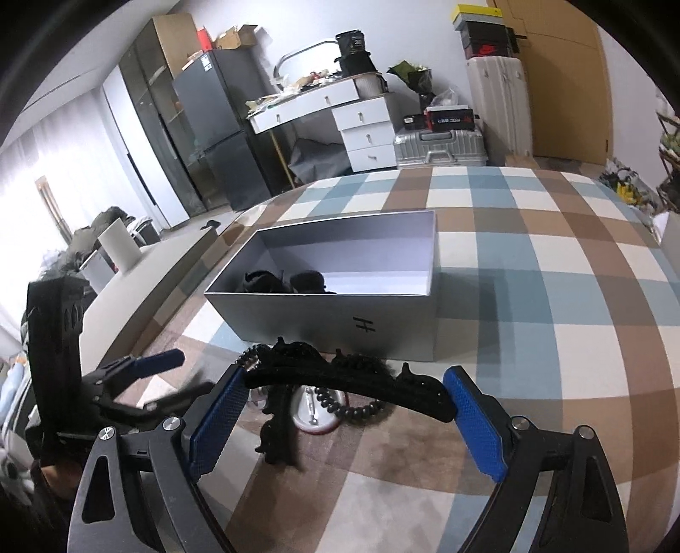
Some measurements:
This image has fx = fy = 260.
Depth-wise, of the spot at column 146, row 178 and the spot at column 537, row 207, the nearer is the spot at column 537, row 207.
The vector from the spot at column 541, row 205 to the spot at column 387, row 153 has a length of 1.4 m.
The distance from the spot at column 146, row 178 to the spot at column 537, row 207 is 3.4 m.
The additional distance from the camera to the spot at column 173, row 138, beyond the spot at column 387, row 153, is 0.3 m.
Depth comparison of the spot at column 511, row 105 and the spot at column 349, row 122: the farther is the spot at column 349, row 122.
